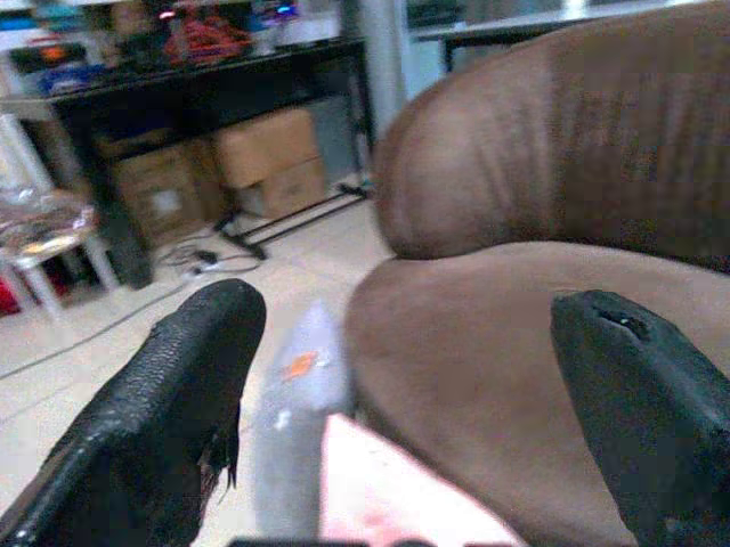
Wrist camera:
**Question:** Which is farther away in this picture, the spot at pixel (384, 278) or the spot at pixel (400, 400)?
**Answer:** spot at pixel (384, 278)

**Question:** Which is farther away in this picture, the spot at pixel (389, 165) or the spot at pixel (108, 514)?
**Answer:** spot at pixel (389, 165)

**Question:** Which is farther away in this picture, the spot at pixel (483, 144) or the spot at pixel (705, 305)?
**Answer:** spot at pixel (483, 144)

**Question:** Is distance camera to the spot at pixel (177, 507) smaller than 4 inches? Reply YES or NO.
**Answer:** YES.

**Question:** distance the spot at pixel (705, 305) and the spot at pixel (177, 507)
I need it in inches. Digits only.
**Answer:** 27.8

**Question:** How far does the spot at pixel (108, 514) sit from the spot at pixel (384, 278)? I need it in inches. Digits only.
**Answer:** 29.4

